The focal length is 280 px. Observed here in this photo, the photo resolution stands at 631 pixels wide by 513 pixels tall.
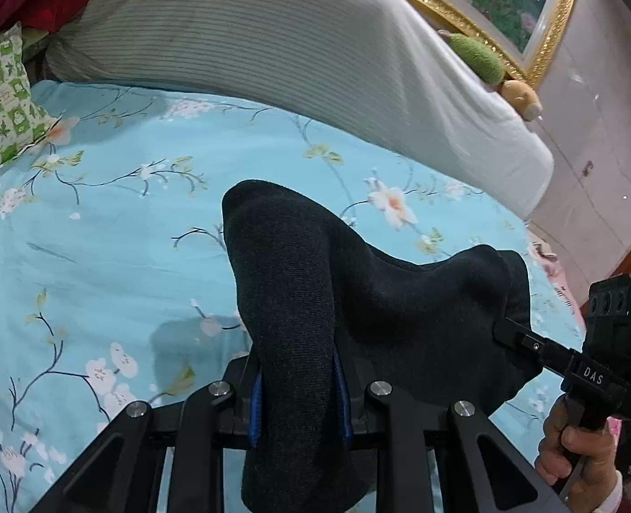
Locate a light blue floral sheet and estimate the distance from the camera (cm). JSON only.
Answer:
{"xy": [124, 232], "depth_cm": 22.6}

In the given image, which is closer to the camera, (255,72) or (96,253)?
(96,253)

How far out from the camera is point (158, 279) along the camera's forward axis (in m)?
0.215

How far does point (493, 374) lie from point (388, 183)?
15.68 inches

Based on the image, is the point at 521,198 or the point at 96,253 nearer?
the point at 96,253

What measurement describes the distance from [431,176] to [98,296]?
2.075 ft

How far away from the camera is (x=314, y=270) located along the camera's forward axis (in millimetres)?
114

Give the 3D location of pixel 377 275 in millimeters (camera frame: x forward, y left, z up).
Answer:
(141, -32, -10)

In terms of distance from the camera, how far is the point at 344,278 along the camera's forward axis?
0.129m

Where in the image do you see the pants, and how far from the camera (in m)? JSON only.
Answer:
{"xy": [305, 304], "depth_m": 0.103}

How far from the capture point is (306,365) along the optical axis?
9.2cm

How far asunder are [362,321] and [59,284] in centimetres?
24.2

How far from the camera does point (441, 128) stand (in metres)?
0.540

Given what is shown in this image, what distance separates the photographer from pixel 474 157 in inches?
24.18

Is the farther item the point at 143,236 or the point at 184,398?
the point at 143,236

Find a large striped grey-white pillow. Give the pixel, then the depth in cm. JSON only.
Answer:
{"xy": [282, 42], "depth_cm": 37.0}

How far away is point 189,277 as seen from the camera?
0.231 meters

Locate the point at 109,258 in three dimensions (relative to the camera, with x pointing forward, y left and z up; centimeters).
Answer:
(20.2, 18.5, -0.1)

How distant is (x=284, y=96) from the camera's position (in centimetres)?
44.6

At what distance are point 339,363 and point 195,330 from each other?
150 millimetres
